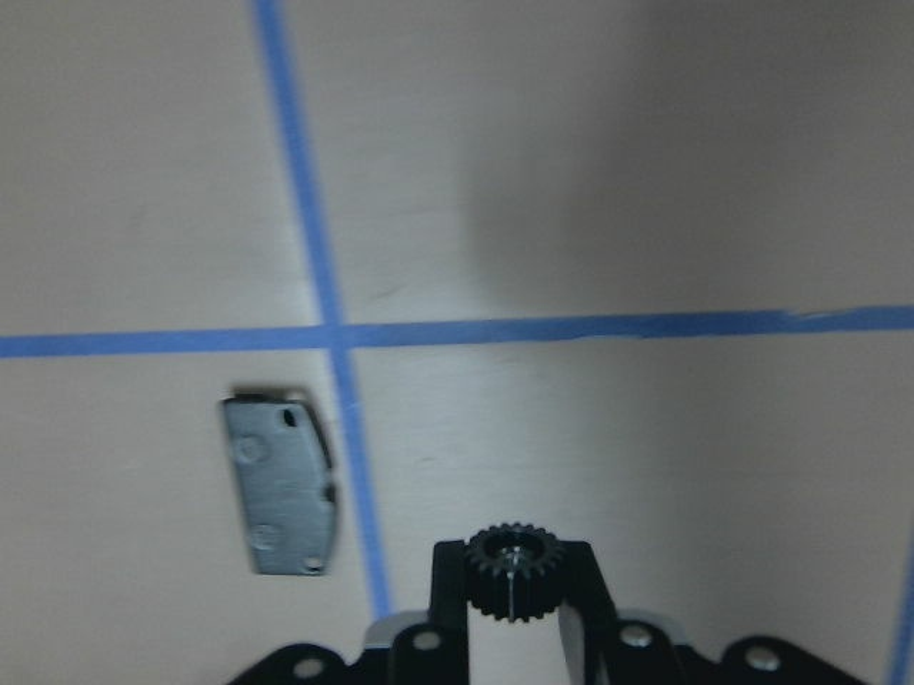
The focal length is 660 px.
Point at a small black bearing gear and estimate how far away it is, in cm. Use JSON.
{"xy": [516, 560], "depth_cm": 15.2}
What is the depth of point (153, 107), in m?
0.24
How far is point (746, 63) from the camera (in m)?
0.22
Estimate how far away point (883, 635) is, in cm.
30.4
